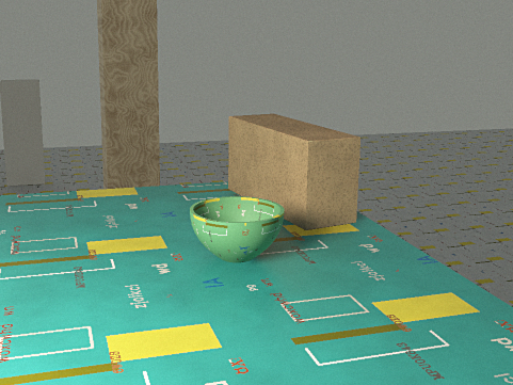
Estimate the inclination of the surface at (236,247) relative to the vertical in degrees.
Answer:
32 degrees
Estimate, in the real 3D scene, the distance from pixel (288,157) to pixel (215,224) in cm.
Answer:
19.0 centimeters
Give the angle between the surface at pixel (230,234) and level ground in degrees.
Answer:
79 degrees
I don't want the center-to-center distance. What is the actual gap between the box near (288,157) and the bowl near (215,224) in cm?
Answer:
7.0 centimeters
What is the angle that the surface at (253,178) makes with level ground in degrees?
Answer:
90 degrees
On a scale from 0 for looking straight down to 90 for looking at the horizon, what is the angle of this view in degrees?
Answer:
75 degrees
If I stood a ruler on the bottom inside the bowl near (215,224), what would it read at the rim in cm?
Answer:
4.7 centimeters
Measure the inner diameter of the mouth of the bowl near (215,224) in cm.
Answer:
8.9 centimeters
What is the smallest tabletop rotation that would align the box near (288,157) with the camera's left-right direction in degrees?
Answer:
62 degrees
